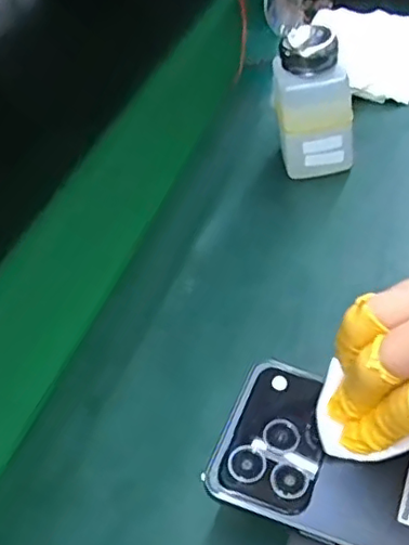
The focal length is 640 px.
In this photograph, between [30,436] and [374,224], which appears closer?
[30,436]

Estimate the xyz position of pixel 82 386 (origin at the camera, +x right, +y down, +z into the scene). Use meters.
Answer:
(-0.074, 0.071, 0.402)

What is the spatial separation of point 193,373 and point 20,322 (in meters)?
0.125

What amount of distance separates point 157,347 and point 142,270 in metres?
0.080

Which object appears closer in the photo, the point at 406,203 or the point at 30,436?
the point at 30,436

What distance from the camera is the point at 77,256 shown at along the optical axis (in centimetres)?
48.2

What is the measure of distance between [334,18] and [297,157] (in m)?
0.220

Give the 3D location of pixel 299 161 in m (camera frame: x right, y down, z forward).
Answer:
(0.072, -0.083, 0.483)

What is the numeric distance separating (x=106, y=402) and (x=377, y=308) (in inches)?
7.64

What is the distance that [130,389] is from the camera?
1.280 ft

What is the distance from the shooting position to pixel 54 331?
0.435 metres

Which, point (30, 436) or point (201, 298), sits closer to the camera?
point (30, 436)

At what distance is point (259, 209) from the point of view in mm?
484

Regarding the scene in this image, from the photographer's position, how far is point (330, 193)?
489 millimetres

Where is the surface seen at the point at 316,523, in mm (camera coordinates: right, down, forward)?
(49, 111, 272)

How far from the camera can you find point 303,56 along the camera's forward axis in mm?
433

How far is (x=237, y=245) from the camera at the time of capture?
465 millimetres

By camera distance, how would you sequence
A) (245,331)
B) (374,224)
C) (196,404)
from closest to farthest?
(196,404) → (245,331) → (374,224)

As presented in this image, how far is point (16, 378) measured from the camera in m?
0.404

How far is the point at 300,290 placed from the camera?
43.9 cm

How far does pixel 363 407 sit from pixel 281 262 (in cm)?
19.6

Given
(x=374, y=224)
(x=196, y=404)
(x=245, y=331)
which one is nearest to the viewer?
(x=196, y=404)

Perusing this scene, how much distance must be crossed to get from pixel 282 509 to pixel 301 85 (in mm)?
287
